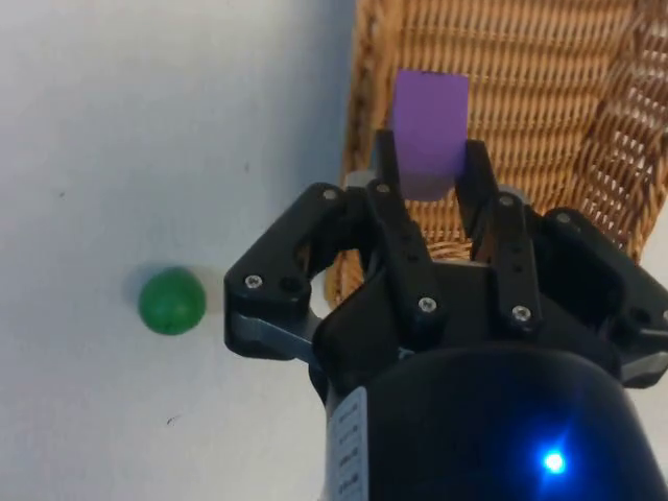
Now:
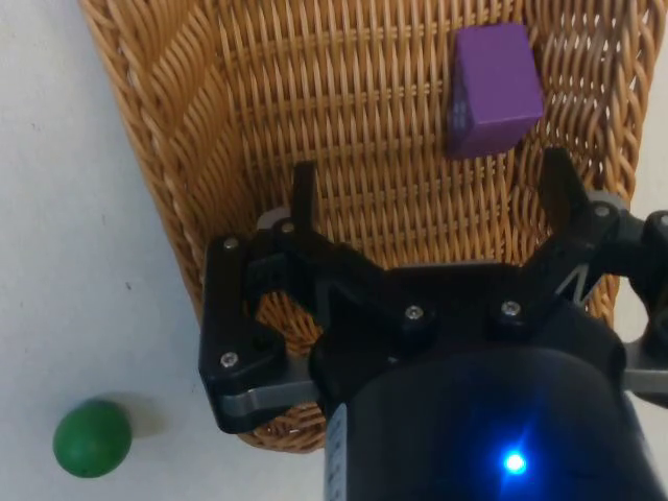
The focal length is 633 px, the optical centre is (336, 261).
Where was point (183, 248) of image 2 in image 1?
[354, 124]
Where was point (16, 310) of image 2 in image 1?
[143, 169]
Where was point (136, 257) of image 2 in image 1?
[262, 141]
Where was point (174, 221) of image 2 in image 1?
[356, 99]
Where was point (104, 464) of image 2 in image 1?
[185, 323]
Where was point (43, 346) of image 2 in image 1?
[153, 208]
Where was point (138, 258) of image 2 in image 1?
[264, 143]
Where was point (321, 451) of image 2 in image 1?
hidden
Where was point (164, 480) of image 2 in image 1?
[207, 360]
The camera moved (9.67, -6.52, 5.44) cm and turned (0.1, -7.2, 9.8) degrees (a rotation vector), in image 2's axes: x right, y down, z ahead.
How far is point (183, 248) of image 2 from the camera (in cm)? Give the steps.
Match in image 1: (354, 124)
Lens distortion: small
With the camera's turn undone = (354, 124) rotated by (-0.1, 7.2, -9.8) degrees = (410, 116)
Parallax in x = 410 - 183 = 227 px
Pixels from centre = 410 - 336 = 74 px
Depth = (focal length × move right - pixels from centre × move ahead) / parallax = (633 × 9.67 - 74 × 5.44) / 227 = (6121.11 - 402.56) / 227 = 5718.55 / 227 = 25.2 cm
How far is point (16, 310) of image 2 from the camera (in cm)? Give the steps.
Match in image 1: (143, 169)
Lens distortion: small
With the camera's turn undone = (143, 169) rotated by (-0.1, 7.2, -9.8) degrees = (215, 199)
Parallax in x = 215 - 16 = 199 px
Pixels from centre = 215 - 336 = -121 px
Depth = (focal length × move right - pixels from centre × move ahead) / parallax = (633 × 9.67 - (-121) × 5.44) / 199 = (6121.11 - (-658.24)) / 199 = 6779.35 / 199 = 34.1 cm
